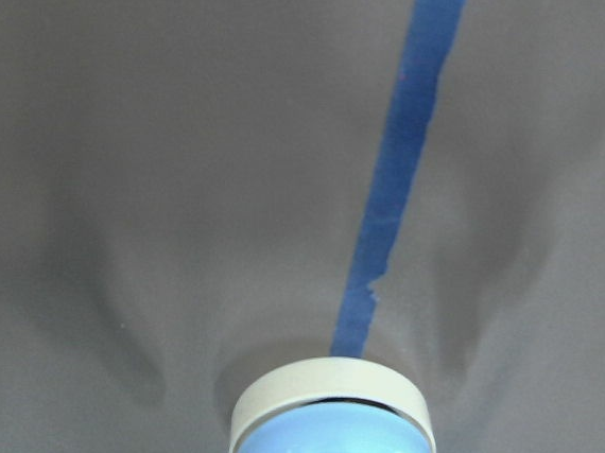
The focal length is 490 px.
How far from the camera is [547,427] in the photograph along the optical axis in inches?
7.17

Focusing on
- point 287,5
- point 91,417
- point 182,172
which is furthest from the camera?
point 91,417

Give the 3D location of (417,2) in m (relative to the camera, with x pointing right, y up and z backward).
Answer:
(0.025, 0.048, -0.105)

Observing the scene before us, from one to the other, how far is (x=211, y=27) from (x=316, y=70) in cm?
2.5

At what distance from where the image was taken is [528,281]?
0.480ft

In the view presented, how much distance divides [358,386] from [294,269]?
4.1 centimetres

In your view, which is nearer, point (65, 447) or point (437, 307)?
point (437, 307)

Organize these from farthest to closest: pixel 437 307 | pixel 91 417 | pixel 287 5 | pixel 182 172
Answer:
pixel 91 417 → pixel 437 307 → pixel 182 172 → pixel 287 5

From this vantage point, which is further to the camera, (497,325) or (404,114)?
(497,325)

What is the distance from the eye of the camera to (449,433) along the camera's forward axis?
183 mm

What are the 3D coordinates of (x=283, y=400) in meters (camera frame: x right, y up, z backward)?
(-0.006, -0.053, -0.150)

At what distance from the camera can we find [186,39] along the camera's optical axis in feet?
0.358

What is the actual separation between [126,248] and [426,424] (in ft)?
0.346

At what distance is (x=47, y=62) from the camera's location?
11.1 centimetres

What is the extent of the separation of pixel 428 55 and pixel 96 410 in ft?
0.522

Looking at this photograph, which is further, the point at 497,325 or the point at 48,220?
the point at 497,325

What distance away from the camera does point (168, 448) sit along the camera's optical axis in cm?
18.7

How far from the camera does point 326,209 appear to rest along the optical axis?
132 millimetres

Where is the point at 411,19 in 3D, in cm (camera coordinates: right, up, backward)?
(2.4, 4.5, -10.7)

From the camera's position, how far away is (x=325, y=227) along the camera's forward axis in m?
0.136

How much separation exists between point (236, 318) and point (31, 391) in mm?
81

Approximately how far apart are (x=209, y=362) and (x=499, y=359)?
0.096m

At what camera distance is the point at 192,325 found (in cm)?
15.4
